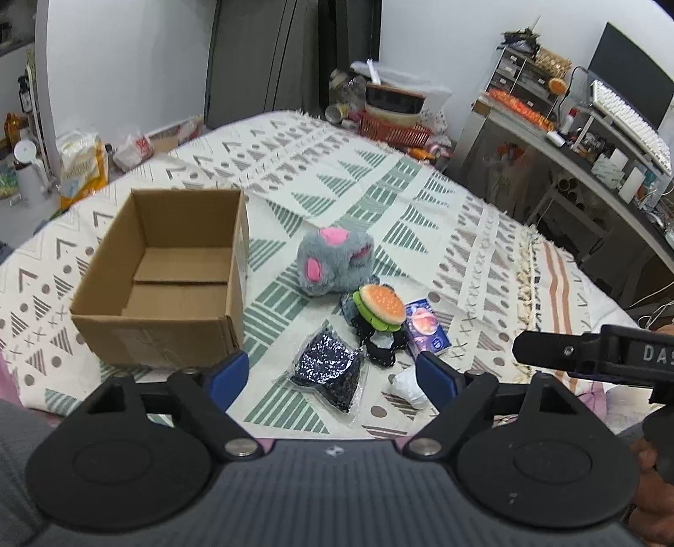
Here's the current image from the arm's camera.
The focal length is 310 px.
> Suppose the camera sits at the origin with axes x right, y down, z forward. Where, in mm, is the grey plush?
(0, -17, 344)
